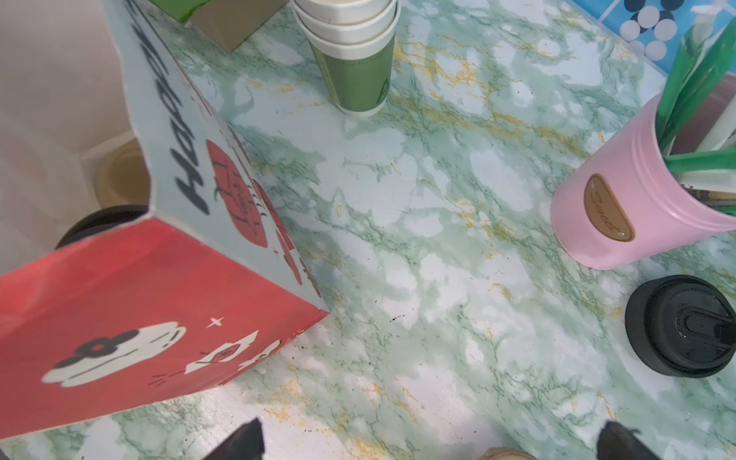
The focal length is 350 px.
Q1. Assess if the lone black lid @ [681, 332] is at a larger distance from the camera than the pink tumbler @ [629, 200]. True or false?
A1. true

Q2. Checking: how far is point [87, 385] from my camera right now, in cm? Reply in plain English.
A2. I'd estimate 14.6 cm.

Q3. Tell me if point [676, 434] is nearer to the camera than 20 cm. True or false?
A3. false

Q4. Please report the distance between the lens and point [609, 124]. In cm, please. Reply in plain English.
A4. 38.4 cm from the camera.

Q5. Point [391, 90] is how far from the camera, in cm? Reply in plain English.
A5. 40.4 cm, roughly.

